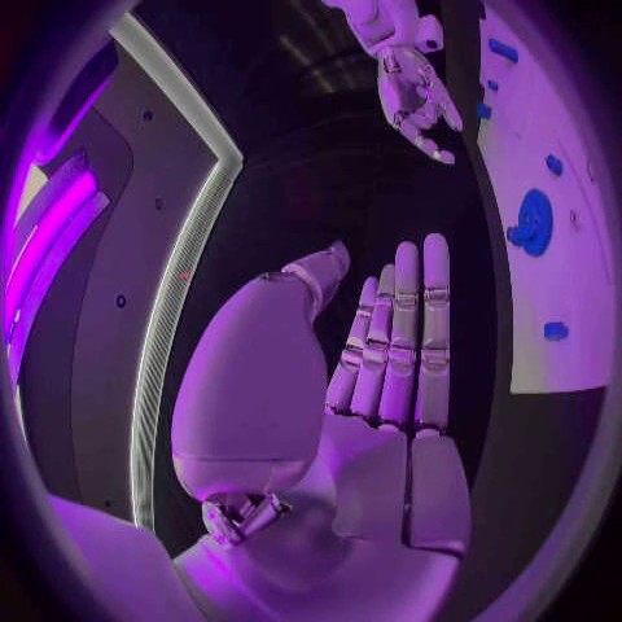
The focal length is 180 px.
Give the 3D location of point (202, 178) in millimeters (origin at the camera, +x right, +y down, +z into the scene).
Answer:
(-932, -894, 1137)

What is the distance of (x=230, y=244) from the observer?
1.01 m

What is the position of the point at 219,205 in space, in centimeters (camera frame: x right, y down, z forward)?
(-77.2, -69.4, 122.1)

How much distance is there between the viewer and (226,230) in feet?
3.53

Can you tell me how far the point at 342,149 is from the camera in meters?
0.82

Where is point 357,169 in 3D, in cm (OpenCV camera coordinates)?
(21.6, -56.7, 75.2)

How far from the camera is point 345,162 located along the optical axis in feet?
2.59

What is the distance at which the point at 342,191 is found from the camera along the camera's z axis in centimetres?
75.4

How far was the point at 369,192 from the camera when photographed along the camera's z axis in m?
0.69

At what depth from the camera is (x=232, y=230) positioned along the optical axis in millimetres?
1047

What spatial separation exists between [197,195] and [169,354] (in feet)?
3.32

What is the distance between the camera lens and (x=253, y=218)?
981 mm

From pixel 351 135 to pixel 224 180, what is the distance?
1.07m

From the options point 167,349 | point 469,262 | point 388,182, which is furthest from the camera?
point 167,349

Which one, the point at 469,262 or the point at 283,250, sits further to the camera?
the point at 283,250

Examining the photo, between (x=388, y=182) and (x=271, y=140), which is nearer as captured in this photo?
(x=388, y=182)

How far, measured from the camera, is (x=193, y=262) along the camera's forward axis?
106.8cm

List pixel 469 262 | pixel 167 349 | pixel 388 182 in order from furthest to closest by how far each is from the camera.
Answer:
pixel 167 349, pixel 388 182, pixel 469 262

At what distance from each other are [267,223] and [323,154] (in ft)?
1.52

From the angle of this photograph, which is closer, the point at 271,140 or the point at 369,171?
the point at 369,171

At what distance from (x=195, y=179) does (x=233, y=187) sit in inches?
13.41

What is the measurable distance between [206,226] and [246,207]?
0.39m

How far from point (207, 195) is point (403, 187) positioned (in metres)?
1.38
